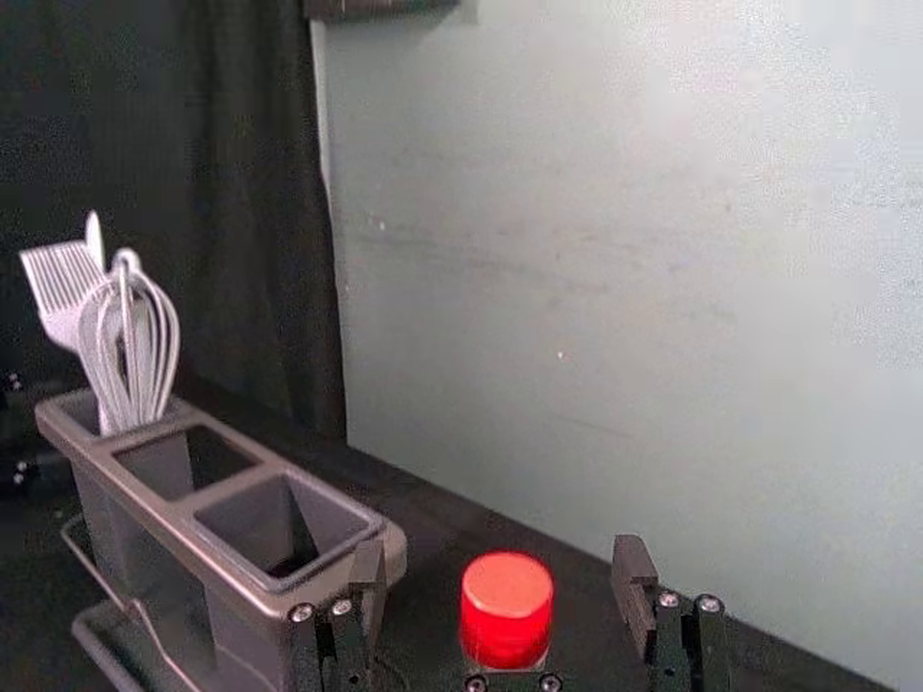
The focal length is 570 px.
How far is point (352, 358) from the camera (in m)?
1.04
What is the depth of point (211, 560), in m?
0.20
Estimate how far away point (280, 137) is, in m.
0.89
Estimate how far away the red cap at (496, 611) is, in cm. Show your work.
Physical size ~ 3.0 cm
Edge pixels: (459, 611), (553, 611)
Size in pixels = 553 - 459 = 94 px
Depth = focal length * physical size / size in pixels = 570 * 3.0 / 94 = 18.2 cm
